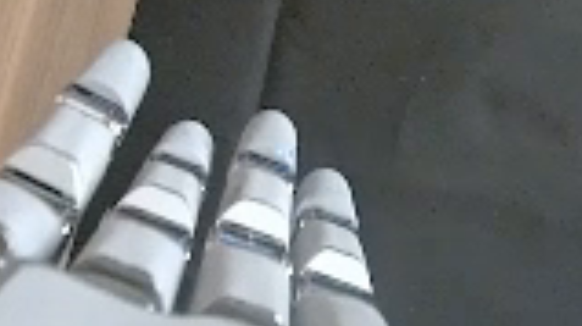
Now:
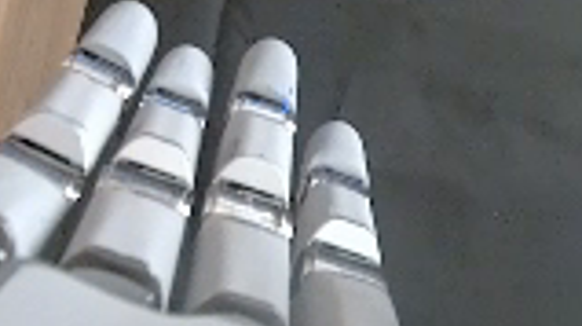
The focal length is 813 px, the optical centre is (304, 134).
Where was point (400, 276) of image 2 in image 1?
[467, 306]
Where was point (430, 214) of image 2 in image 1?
[497, 234]
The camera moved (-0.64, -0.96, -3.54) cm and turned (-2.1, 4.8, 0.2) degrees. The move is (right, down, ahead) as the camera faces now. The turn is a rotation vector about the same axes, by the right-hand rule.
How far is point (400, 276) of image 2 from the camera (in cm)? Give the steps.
In image 1: (467, 306)
Lens distortion: small, but non-square pixels can throw off triangulation
Estimated depth ≈ 57.0 cm
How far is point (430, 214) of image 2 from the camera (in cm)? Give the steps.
In image 1: (497, 234)
Lens distortion: small, but non-square pixels can throw off triangulation
Estimated depth ≈ 57.3 cm
